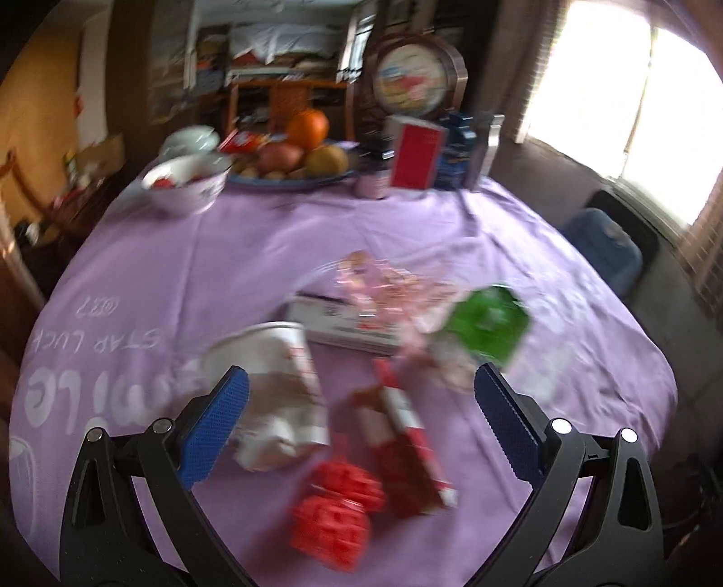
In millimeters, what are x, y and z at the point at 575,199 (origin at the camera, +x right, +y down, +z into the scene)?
(1045, -435, 1008)

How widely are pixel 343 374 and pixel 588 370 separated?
310 millimetres

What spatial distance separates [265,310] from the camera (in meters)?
0.26

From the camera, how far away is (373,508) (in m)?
0.13

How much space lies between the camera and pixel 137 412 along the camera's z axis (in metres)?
0.15

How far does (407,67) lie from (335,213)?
0.42m

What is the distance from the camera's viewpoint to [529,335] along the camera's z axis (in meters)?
0.29

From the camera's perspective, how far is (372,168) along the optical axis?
44.0cm

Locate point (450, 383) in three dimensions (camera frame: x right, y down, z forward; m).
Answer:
(0.080, 0.085, 0.231)

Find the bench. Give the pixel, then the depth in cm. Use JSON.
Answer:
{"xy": [203, 253], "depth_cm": 30.2}

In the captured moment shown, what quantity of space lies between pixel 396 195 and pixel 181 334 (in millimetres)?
435

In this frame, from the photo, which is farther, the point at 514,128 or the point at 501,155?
the point at 501,155

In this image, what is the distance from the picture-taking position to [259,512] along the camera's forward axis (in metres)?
0.13

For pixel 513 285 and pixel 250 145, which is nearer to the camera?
pixel 513 285

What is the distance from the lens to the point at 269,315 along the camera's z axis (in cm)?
25.4

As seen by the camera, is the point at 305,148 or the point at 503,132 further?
the point at 503,132

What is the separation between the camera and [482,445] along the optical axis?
0.19 m

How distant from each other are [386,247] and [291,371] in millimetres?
243
